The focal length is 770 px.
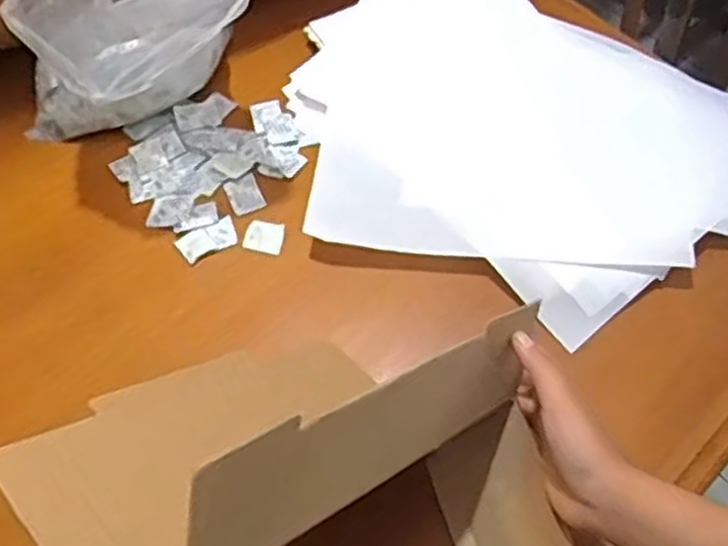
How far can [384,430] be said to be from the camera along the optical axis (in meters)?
0.483

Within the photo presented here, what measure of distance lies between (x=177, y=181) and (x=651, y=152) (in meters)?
0.447

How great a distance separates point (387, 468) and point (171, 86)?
1.527ft

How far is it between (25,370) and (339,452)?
327 millimetres

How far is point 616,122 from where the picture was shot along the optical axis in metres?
0.722

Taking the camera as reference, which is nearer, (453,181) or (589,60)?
(453,181)

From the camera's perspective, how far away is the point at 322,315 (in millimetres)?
676

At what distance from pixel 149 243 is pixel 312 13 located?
29.7cm

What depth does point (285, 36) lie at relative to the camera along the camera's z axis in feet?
2.670

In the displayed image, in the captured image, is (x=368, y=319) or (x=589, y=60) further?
(x=589, y=60)

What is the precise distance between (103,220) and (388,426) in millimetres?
383

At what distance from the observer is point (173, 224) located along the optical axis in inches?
28.56

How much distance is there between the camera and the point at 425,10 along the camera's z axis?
2.686 feet

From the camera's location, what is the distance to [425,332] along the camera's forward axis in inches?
26.06

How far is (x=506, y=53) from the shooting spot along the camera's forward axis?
792mm

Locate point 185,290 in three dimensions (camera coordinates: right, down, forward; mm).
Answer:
(-149, 14, 699)

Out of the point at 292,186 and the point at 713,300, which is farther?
the point at 292,186

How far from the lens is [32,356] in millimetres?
683

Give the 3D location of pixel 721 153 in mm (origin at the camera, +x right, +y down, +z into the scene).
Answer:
(346, -115, 694)

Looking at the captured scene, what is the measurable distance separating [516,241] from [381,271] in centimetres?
12.3

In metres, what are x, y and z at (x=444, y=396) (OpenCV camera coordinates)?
(0.054, 0.078, 0.490)
